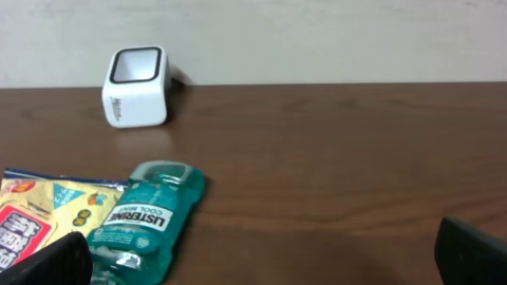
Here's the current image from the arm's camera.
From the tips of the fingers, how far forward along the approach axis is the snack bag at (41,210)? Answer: The snack bag at (41,210) is 0.171 m ahead.
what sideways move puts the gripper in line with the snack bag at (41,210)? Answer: Roughly 0.188 m left.
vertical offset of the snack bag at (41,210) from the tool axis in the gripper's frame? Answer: Move the gripper 0.117 m down.
